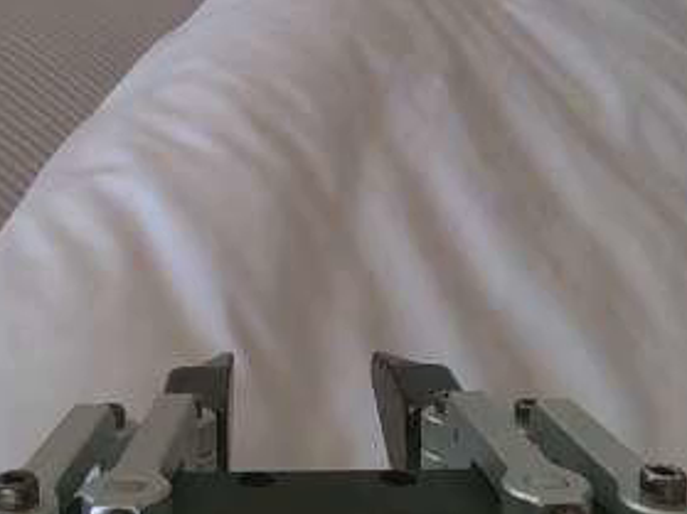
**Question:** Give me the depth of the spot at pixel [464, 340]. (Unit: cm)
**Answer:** Roughly 40.6cm from the viewpoint.

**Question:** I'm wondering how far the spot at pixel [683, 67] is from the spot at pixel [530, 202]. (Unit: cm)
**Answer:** They're about 29.3cm apart.

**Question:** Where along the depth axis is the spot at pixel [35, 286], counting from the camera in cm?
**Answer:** It's 32.9cm away.

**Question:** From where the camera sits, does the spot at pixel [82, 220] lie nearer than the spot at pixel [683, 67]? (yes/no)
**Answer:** Yes.

